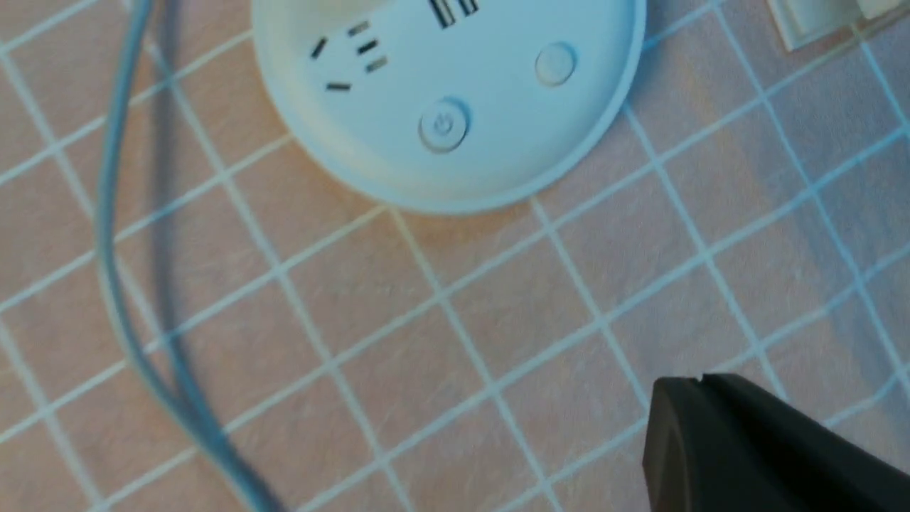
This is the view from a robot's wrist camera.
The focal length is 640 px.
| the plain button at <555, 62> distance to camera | 21.3cm |
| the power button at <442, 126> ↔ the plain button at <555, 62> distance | 4.3cm |
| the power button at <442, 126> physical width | 1.6cm |
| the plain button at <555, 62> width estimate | 1.3cm |
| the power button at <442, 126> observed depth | 21.0cm |
